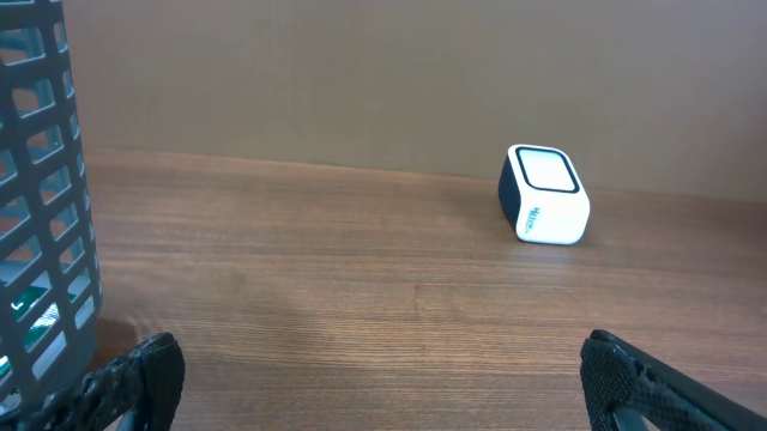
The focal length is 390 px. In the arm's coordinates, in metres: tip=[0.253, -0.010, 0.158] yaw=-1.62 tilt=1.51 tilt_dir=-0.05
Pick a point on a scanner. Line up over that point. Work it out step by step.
Scanner: pixel (545, 195)
Spot straight below the gripper: below the picture
Offset right in the picture ≈ 0.208 m
Offset up in the picture ≈ 0.354 m
Picture right, in the arm's axes = (cos(yaw), sin(yaw)) = (cos(-1.62), sin(-1.62)) = (-0.049, -0.999)
Picture up, in the arm's axes = (-sin(yaw), cos(yaw)) = (0.999, -0.049)
Move = offset right × picture right + offset up × picture up = 0.208 × (-0.049, -0.999) + 0.354 × (0.999, -0.049) = (0.343, -0.225) m
Goal = tip + move = (0.253, -0.010) + (0.343, -0.225) = (0.596, -0.235) m
Length of the move = √(0.343² + (-0.225)²) = 0.410 m
Already lined up (within 0.02 m)? 0.410 ≥ 0.02, so no
